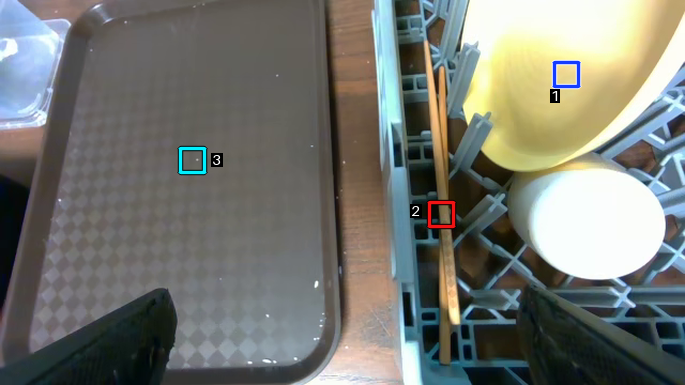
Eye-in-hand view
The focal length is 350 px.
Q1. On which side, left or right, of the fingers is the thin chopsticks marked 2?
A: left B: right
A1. B

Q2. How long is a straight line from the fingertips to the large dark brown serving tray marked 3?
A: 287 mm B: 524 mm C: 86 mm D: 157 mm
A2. A

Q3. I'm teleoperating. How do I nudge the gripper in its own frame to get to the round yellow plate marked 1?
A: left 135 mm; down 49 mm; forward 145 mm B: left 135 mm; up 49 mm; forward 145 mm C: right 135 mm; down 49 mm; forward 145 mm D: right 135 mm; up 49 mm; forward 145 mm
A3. D

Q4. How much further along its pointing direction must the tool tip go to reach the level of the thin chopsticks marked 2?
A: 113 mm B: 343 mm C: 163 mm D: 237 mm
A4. C

